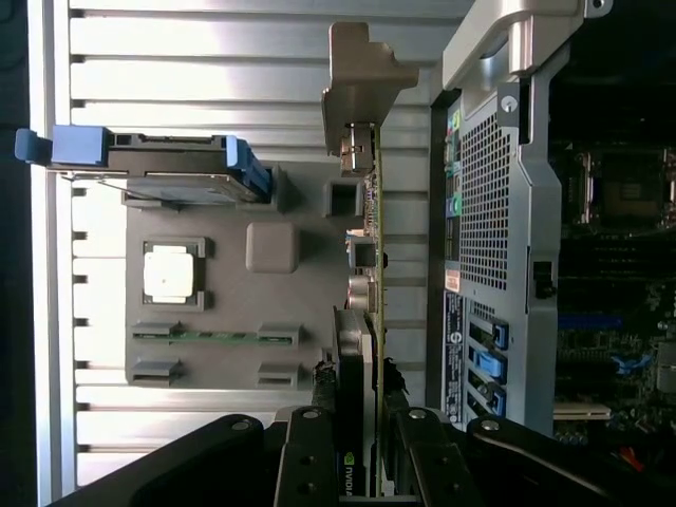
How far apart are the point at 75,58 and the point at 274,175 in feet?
0.748

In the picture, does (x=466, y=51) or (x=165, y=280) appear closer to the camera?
(x=466, y=51)

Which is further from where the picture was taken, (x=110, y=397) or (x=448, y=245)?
(x=110, y=397)

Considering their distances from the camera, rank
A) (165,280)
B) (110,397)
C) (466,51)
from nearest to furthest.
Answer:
1. (466,51)
2. (165,280)
3. (110,397)

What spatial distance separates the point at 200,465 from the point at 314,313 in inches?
11.62

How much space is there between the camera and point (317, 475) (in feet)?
0.257

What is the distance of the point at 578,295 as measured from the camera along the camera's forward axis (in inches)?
14.54

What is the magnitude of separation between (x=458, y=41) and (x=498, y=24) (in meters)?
0.066

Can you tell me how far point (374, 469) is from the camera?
0.424 ft

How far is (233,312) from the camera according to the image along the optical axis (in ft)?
1.235

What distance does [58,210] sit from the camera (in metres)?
0.378

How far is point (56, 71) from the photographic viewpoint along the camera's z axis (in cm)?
37.4

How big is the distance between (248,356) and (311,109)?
0.762 ft

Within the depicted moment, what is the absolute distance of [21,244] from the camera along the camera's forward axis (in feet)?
1.267

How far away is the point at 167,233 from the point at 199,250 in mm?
36

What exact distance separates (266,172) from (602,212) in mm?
294

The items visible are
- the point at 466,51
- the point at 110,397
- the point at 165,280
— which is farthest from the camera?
the point at 110,397

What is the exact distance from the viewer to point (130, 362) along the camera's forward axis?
37.7 centimetres

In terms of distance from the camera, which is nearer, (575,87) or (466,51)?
(466,51)

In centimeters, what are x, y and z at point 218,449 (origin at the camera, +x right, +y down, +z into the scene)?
(-2.5, 4.1, 8.8)

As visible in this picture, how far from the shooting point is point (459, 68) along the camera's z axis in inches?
11.33

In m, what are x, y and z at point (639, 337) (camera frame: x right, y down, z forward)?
(0.274, 0.072, 0.373)

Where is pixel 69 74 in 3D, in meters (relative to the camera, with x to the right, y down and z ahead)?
(-0.244, -0.168, 0.374)
